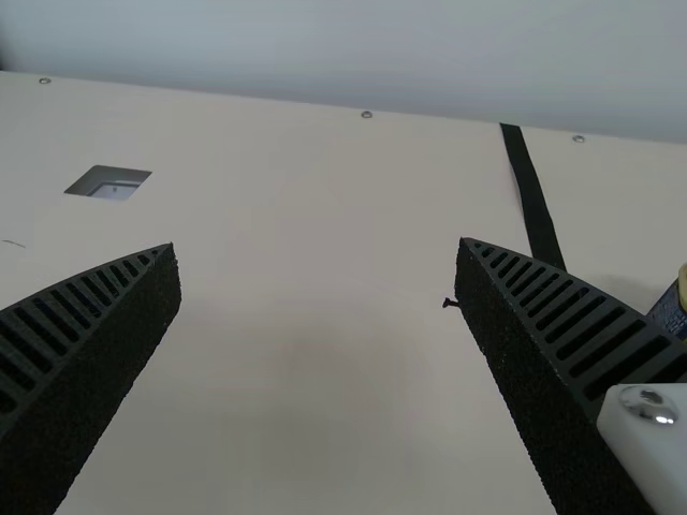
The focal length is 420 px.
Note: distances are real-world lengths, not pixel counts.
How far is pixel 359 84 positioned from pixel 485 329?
52.5 centimetres

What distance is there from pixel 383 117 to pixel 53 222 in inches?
14.64

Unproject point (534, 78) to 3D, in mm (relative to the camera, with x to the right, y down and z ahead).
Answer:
(239, -225, 528)

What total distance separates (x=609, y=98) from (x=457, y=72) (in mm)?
192

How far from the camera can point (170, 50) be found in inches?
22.85

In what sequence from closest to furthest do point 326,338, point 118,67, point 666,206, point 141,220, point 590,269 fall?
1. point 326,338
2. point 590,269
3. point 141,220
4. point 666,206
5. point 118,67

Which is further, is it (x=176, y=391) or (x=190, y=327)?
(x=190, y=327)

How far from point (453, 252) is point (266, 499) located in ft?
0.731

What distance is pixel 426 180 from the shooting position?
0.420 metres

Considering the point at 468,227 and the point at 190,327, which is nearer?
the point at 190,327

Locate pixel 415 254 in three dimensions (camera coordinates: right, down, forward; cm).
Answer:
(5.7, -0.2, 33.7)

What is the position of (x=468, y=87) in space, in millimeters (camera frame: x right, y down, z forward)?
(162, -221, 546)

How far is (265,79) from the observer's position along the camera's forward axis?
0.582 meters

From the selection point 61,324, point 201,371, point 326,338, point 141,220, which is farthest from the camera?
point 141,220

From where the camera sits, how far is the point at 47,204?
370mm

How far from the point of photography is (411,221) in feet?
1.212

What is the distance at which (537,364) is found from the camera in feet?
0.257

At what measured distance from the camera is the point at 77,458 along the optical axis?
7.6cm

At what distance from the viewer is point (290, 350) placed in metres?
0.266

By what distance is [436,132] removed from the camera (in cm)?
50.0

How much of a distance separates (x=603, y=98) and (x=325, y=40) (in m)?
0.360

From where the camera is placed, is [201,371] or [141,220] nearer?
[201,371]

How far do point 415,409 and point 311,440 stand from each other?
6.1cm
